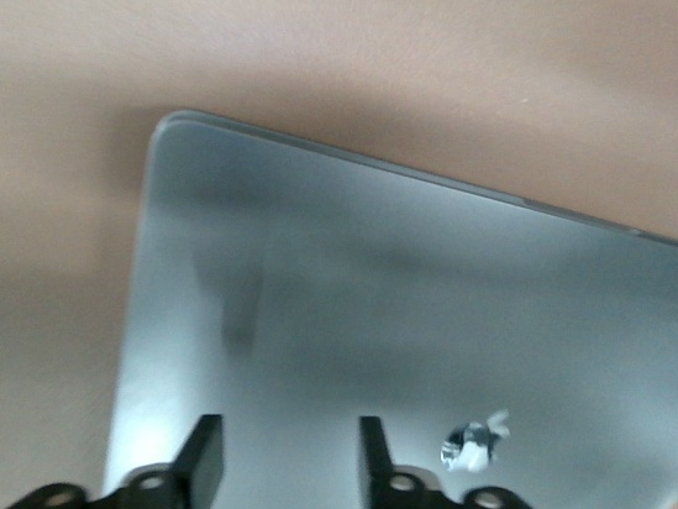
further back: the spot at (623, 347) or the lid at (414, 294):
The spot at (623, 347)
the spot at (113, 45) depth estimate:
133 millimeters
